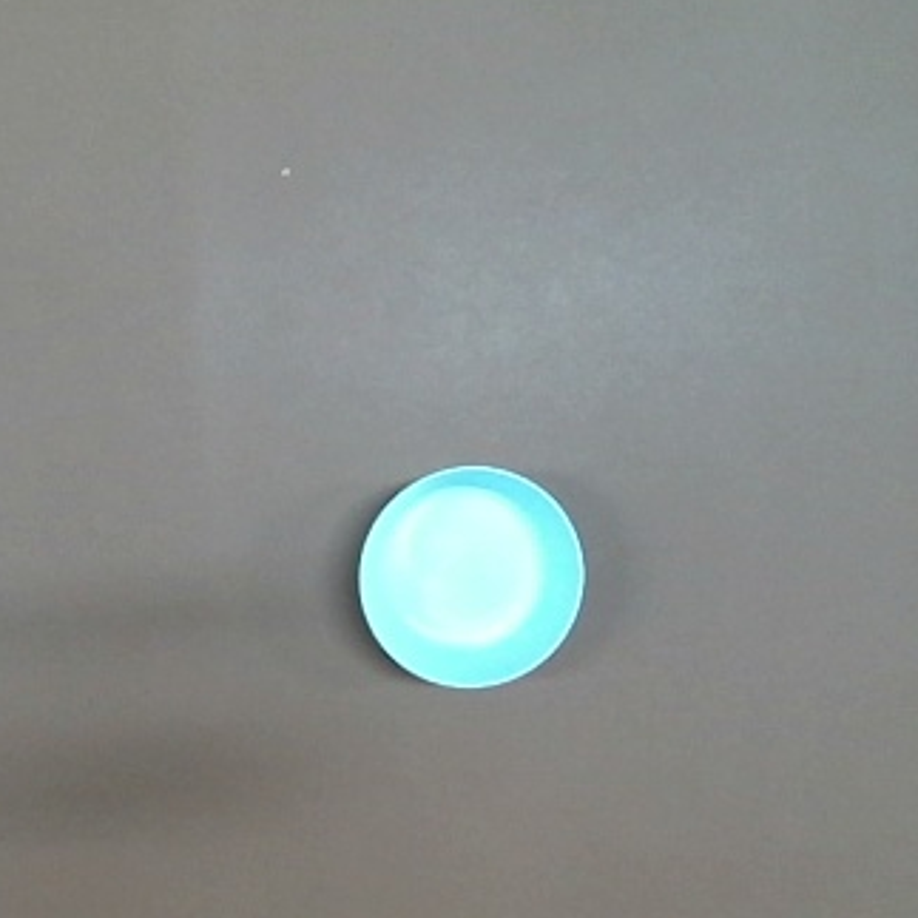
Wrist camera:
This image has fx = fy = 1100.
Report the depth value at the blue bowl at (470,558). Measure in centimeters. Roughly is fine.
Somewhere near 62 centimeters.
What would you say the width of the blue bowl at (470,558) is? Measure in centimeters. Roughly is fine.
About 12 centimeters across.
